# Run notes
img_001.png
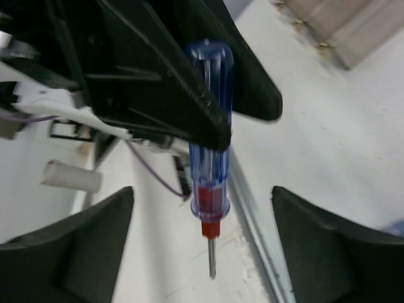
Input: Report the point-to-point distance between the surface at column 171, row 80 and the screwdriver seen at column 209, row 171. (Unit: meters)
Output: 0.049 metres
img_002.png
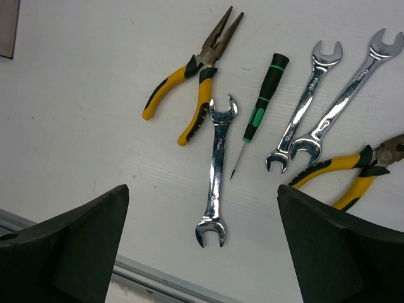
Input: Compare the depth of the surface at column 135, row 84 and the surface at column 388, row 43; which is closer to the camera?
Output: the surface at column 388, row 43
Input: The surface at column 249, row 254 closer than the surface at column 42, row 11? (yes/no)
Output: yes
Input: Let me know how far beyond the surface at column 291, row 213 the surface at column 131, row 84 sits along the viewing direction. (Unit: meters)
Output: 0.192 metres
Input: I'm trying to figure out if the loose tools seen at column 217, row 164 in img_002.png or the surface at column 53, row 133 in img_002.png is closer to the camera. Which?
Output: the loose tools seen at column 217, row 164 in img_002.png
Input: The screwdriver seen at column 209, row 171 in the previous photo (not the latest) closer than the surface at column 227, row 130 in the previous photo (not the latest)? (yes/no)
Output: no
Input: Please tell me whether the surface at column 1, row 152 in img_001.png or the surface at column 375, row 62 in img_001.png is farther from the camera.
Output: the surface at column 1, row 152 in img_001.png
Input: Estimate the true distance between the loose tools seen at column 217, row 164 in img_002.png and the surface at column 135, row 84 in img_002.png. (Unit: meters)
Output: 0.146 metres
